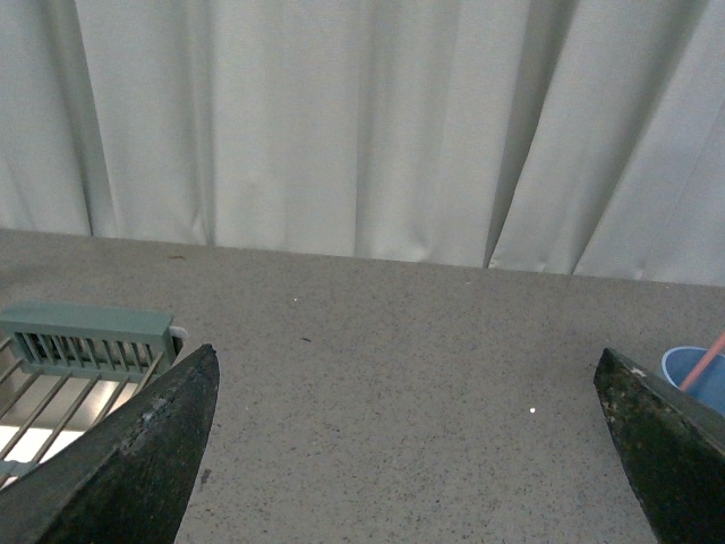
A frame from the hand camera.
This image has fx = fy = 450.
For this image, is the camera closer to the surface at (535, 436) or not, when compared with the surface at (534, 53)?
yes
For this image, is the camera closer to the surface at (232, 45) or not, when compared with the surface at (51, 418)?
no
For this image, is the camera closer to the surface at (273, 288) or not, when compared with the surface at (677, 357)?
no
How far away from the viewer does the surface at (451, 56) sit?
roughly 20.0 inches
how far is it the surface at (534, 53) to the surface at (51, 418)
roughly 25.3 inches
